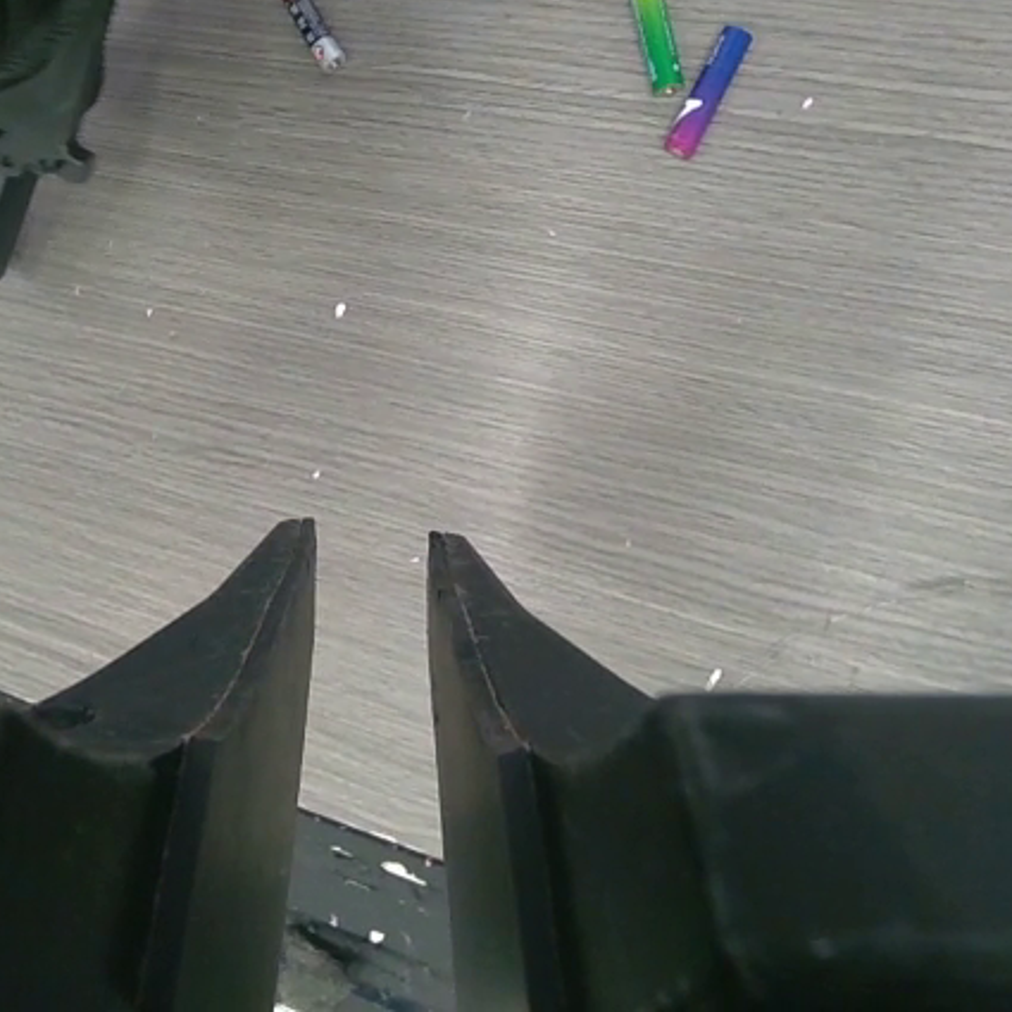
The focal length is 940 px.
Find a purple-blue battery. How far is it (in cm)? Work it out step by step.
Location: (701, 105)
Endpoints: (676, 152), (739, 30)
Span in the image = √((739 − 676)² + (152 − 30)²) = 137 px
Actual span ≈ 4.3 cm
Depth = focal length × actual span ÷ span in the image = 940 × 4.3 ÷ 137 = 29.5 cm
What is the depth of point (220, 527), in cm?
36.5
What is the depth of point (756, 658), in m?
0.311
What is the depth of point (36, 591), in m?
0.390
